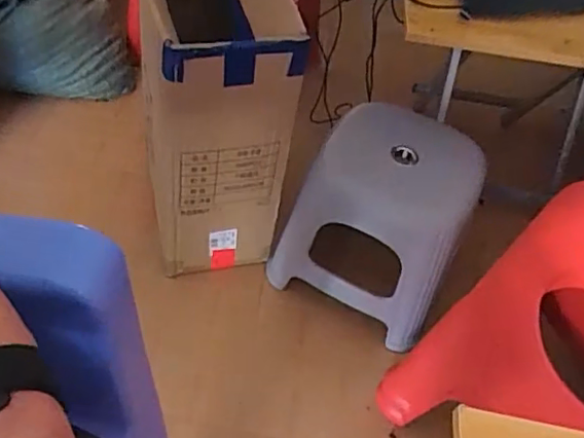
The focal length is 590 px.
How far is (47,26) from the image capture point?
1.426 metres

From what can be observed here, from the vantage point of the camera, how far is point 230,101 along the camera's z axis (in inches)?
33.60

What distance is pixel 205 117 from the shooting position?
0.870 meters

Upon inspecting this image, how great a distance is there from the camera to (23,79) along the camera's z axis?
1470 mm

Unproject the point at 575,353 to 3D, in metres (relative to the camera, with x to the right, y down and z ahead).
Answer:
(0.326, 0.152, 0.756)

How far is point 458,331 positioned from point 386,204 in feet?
0.681

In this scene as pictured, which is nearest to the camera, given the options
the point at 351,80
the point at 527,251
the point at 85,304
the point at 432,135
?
the point at 85,304

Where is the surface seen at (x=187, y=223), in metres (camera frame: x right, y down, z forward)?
(-0.191, 0.006, 1.066)

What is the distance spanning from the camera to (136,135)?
147.3 cm

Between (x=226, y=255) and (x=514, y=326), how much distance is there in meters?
0.579

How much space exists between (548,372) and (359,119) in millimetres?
527

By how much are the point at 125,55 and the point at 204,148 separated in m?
0.735

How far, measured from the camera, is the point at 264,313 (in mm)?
1151

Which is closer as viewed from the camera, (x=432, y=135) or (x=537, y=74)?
(x=432, y=135)

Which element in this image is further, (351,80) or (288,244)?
(351,80)

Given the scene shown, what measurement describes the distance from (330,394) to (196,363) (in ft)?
0.789

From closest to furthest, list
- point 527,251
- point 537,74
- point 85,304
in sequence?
point 85,304, point 527,251, point 537,74

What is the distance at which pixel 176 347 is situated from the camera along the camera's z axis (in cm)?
110.5

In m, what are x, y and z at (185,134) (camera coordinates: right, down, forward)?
(-0.164, -0.131, 0.889)

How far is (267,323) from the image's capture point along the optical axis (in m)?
1.140

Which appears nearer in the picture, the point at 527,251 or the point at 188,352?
the point at 527,251

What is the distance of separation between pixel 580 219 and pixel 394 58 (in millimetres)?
955

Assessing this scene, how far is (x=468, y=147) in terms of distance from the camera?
1039 mm
